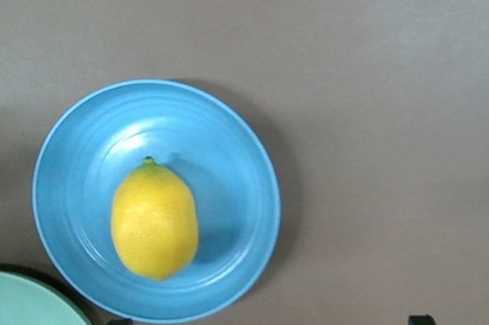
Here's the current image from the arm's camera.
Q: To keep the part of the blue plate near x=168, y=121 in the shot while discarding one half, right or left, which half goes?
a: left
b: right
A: b: right
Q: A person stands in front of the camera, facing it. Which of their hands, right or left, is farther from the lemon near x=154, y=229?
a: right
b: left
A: b: left
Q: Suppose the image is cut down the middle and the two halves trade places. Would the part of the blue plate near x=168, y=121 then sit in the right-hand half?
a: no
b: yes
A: b: yes
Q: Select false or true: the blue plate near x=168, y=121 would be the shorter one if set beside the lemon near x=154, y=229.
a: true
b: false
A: b: false
